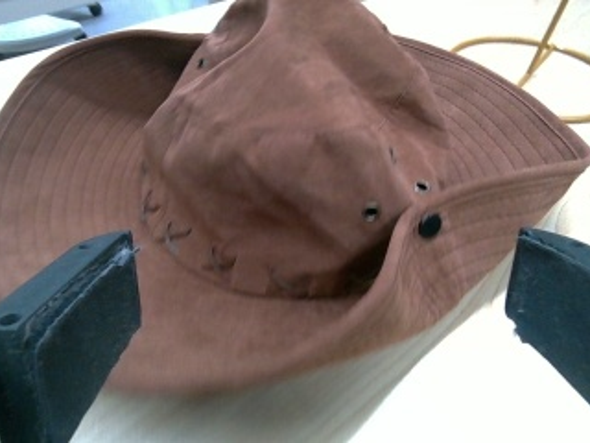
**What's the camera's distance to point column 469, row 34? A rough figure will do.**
0.48 m

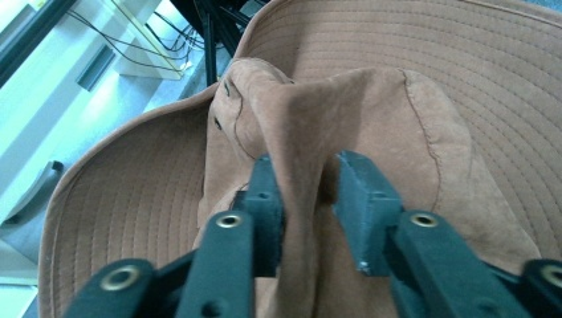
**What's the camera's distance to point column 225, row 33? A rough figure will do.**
1.32 m

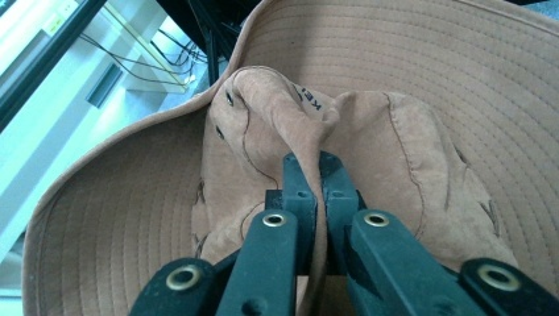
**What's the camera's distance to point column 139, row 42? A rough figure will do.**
1.37 m

